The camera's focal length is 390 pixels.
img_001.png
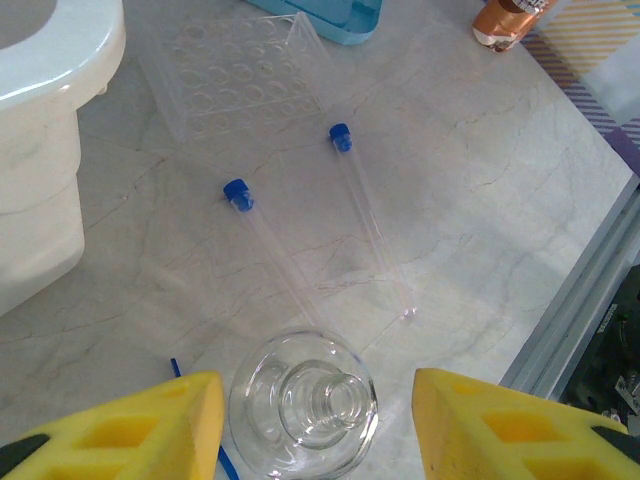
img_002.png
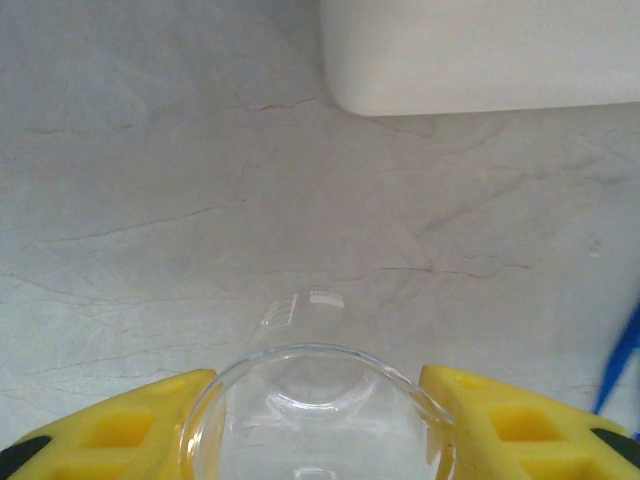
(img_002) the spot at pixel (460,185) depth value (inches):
7.8
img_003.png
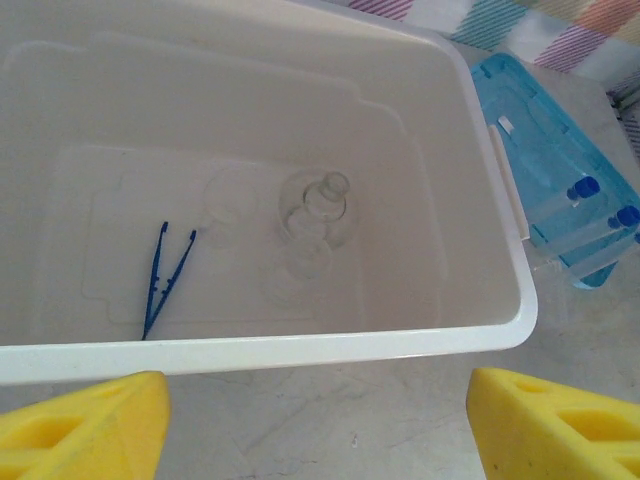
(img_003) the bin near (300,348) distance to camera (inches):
6.8
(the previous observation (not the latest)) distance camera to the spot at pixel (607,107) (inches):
8.0
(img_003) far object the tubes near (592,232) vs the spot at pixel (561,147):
spot at pixel (561,147)
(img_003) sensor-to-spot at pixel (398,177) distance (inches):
14.0
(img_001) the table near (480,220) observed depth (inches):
14.0
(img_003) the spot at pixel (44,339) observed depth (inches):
11.2
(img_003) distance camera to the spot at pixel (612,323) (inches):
19.6
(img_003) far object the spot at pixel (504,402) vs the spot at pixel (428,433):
spot at pixel (428,433)
